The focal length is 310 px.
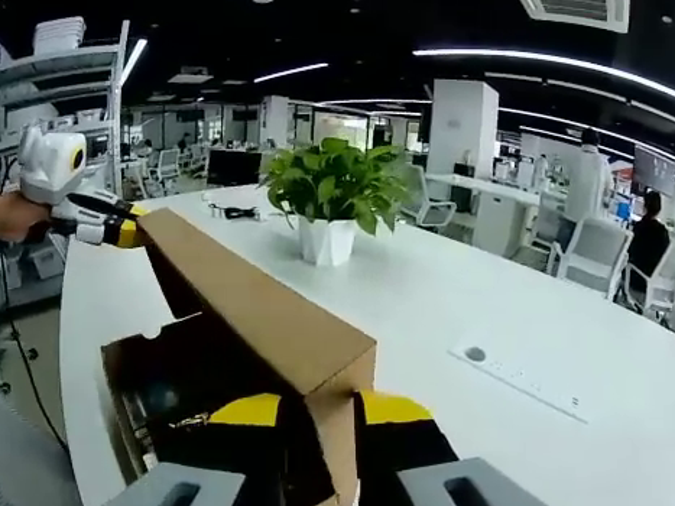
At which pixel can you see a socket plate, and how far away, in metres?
(528, 378), 0.414 metres

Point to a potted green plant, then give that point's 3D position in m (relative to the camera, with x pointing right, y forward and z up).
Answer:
(325, 193), at (-0.023, 0.624, 0.125)

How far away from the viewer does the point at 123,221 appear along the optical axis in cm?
27.6

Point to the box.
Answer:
(145, 388)

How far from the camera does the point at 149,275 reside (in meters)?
0.66

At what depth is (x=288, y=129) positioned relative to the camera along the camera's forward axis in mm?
6234

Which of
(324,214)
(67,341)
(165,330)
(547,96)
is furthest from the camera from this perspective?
(547,96)

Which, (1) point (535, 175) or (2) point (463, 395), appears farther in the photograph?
(1) point (535, 175)

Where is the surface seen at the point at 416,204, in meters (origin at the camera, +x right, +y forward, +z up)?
(0.801, 2.972, 0.487)

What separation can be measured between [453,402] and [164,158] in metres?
5.96

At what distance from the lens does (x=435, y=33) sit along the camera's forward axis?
325.0cm

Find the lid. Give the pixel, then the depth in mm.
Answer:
(253, 301), 154 mm

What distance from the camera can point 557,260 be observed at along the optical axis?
181.5cm

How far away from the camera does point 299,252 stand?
864mm

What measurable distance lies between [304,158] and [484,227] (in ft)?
9.34

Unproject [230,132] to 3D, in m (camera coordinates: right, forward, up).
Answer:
(-2.459, 6.414, 2.840)

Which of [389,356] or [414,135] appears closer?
[389,356]

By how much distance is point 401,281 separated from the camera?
0.73 metres

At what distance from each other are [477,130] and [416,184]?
317.2 cm

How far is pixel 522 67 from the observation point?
361.5cm

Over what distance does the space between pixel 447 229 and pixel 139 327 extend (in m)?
4.28
